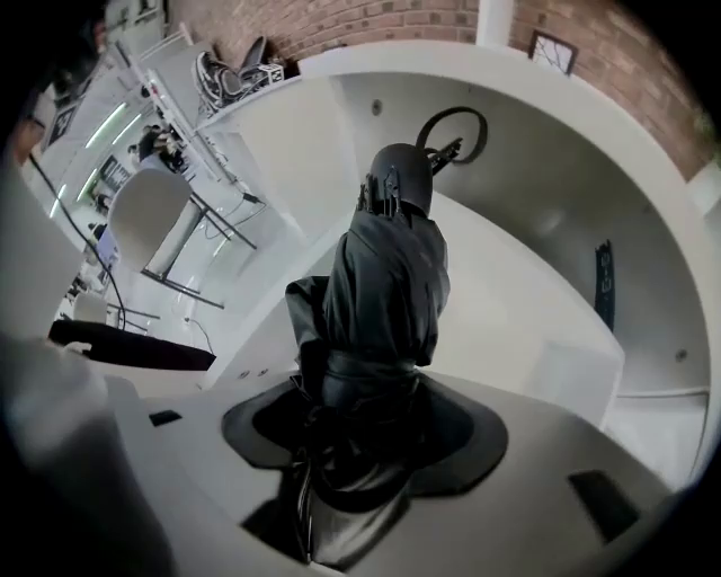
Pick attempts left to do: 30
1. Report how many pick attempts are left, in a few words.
30 pick attempts
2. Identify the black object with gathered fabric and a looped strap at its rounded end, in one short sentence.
It is a folded umbrella.
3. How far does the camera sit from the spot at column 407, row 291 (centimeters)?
7.1
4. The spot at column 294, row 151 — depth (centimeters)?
53.7
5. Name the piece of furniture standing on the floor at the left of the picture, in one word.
Chair
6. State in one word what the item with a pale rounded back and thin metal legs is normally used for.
Sitting
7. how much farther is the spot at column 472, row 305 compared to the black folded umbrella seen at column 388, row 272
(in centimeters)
10.0
